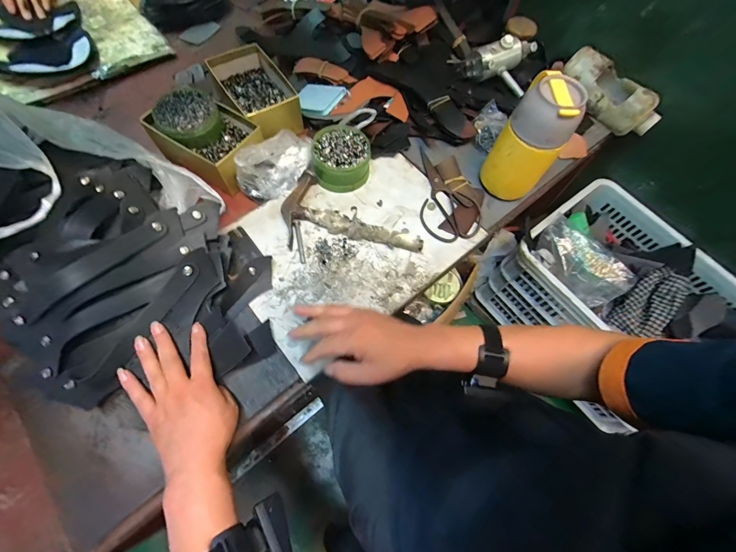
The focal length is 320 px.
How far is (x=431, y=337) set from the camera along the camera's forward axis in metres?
0.390

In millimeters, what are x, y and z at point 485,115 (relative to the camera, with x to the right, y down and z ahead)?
(233, -317, 631)

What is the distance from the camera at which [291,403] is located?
878mm

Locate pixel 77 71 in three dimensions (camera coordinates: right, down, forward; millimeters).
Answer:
(-595, -419, 652)

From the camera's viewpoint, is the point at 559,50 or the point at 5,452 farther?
the point at 559,50

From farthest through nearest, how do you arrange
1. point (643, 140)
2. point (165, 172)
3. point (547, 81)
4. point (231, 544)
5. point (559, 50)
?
point (559, 50) → point (643, 140) → point (165, 172) → point (547, 81) → point (231, 544)

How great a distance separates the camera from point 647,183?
0.773m

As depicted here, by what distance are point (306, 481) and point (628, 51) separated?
1273mm

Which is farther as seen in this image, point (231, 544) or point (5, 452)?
point (5, 452)

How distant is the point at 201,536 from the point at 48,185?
0.469 meters

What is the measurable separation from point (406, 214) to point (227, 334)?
347 millimetres

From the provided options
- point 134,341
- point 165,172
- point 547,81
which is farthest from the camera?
point 165,172

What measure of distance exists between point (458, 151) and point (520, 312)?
19.13 inches

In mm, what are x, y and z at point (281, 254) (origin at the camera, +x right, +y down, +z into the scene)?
(-141, -36, 520)

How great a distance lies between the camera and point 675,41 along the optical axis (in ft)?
1.904

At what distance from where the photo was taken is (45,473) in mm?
389

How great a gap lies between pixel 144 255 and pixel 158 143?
0.952 ft

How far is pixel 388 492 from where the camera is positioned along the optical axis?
1.492ft

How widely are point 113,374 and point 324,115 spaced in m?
0.544

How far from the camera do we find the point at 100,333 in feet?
1.254

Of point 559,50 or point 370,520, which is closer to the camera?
point 370,520

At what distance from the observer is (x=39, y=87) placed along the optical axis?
25.12 inches

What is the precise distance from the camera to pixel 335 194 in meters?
0.573
